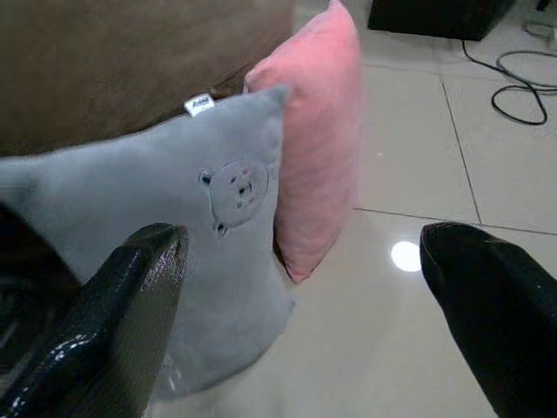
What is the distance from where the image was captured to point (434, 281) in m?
0.097

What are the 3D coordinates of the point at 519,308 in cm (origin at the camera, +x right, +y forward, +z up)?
(4.5, 6.6, -1.9)

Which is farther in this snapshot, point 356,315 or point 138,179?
point 356,315

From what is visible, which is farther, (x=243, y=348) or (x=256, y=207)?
(x=243, y=348)

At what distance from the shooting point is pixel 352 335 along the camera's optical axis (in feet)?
1.868

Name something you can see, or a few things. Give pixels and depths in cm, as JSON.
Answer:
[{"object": "grey pillow", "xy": [200, 227], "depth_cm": 31.9}]

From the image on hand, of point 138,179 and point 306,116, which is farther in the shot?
point 306,116

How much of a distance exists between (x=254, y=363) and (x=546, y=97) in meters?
1.060

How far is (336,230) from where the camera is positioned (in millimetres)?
598

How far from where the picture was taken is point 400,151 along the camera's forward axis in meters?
0.834

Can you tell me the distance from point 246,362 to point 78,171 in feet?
1.151

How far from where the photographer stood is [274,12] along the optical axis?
0.486 m

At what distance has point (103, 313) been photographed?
6.0cm

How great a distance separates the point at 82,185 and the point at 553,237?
2.745 feet

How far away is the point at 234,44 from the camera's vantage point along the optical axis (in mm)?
415

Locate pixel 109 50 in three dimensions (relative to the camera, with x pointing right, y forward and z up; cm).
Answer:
(-16.0, 33.5, 14.8)

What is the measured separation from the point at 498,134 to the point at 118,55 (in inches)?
35.37

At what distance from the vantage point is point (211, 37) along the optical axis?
0.397m
